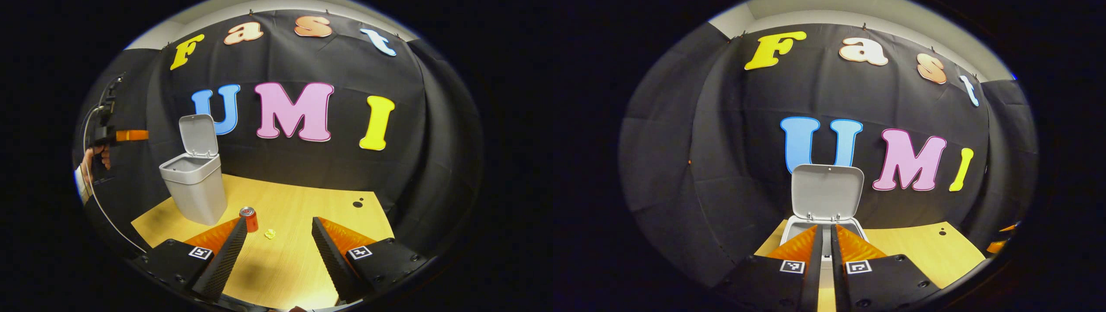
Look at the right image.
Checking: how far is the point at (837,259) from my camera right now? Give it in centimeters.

The point at (837,259) sits about 6.8 cm away.

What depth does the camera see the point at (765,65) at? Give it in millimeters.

It's 485 mm away.

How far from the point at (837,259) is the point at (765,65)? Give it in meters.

Best guess: 0.763 m.

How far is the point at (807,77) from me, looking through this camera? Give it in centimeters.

About 50.5 cm.

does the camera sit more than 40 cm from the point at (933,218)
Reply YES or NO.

YES

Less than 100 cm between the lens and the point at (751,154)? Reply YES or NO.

YES

